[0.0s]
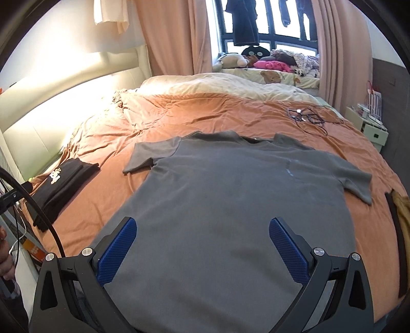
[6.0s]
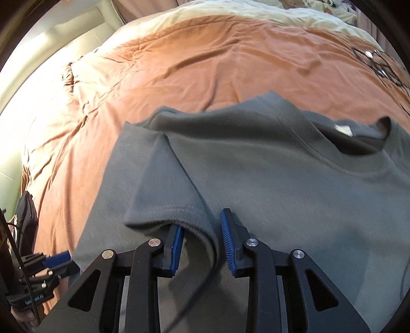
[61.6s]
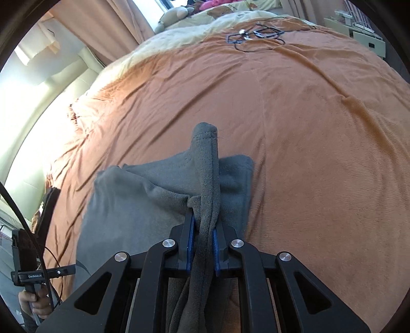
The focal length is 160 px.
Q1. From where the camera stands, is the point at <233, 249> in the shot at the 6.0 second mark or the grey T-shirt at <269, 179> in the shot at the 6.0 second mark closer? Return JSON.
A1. {"result": "point at <233, 249> in the shot at the 6.0 second mark"}

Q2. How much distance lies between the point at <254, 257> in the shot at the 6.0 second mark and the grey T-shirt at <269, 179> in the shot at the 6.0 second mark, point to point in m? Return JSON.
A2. {"result_m": 0.096}

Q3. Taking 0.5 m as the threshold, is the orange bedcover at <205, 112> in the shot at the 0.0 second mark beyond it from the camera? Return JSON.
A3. {"result": true}

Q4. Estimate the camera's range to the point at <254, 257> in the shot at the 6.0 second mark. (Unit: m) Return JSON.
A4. {"result_m": 0.069}

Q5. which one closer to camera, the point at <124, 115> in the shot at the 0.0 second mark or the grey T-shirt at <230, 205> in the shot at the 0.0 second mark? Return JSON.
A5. {"result": "grey T-shirt at <230, 205> in the shot at the 0.0 second mark"}

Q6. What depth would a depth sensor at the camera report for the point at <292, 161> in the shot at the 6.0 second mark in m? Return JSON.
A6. {"result_m": 0.150}

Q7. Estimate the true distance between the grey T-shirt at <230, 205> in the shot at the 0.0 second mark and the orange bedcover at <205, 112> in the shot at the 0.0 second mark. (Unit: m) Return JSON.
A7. {"result_m": 0.740}

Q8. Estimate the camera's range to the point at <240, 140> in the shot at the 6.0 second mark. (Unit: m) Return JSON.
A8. {"result_m": 0.173}

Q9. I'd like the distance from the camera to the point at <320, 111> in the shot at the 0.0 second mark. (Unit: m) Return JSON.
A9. {"result_m": 0.812}

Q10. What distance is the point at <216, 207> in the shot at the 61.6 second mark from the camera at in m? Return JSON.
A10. {"result_m": 0.110}

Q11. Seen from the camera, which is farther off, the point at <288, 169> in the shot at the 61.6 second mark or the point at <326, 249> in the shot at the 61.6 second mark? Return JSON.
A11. {"result": "point at <288, 169> in the shot at the 61.6 second mark"}

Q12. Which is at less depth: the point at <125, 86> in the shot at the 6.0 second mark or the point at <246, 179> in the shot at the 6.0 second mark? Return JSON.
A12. {"result": "point at <246, 179> in the shot at the 6.0 second mark"}

